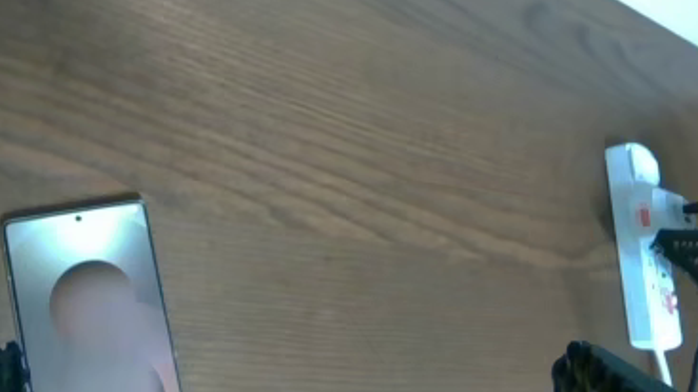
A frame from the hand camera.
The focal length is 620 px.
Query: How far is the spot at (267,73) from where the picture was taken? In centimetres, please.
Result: I'd say 43 cm.
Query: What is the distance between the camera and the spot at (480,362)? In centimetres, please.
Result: The spot at (480,362) sits about 50 cm away.
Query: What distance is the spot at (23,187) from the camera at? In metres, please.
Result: Somewhere near 0.31 m.
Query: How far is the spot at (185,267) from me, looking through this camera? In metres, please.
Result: Around 0.36 m.
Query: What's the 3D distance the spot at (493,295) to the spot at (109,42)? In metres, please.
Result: Somewhere around 0.36 m.
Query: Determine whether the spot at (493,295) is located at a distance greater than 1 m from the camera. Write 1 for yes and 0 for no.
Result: 0
